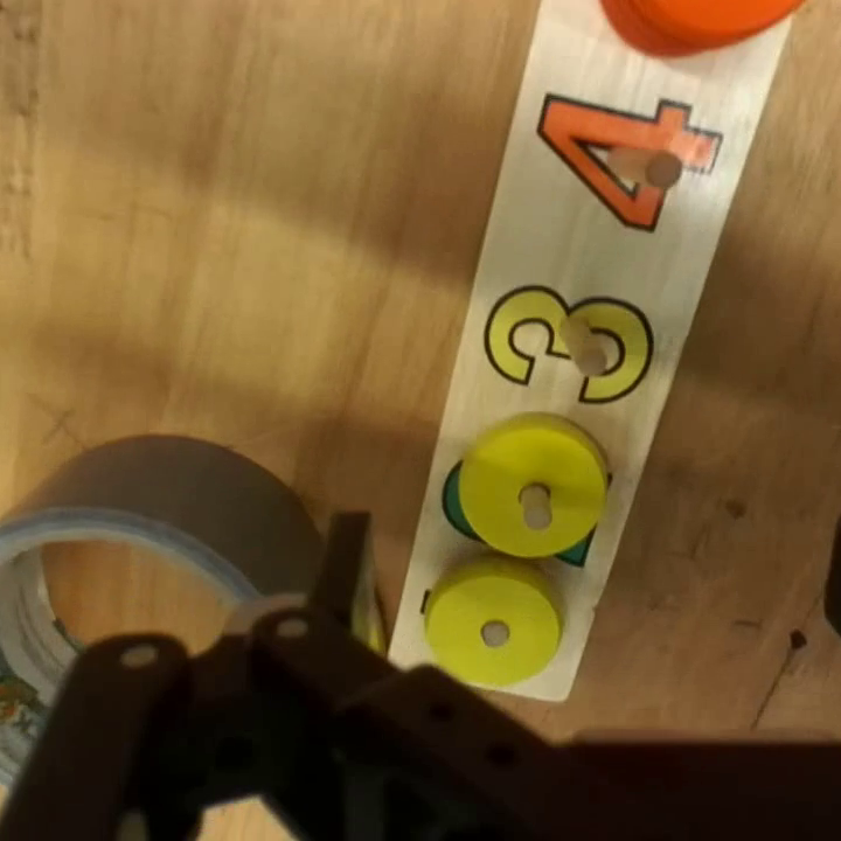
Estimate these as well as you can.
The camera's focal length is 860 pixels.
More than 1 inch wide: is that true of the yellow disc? yep
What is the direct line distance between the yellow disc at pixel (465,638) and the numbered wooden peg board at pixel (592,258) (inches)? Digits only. 4.1
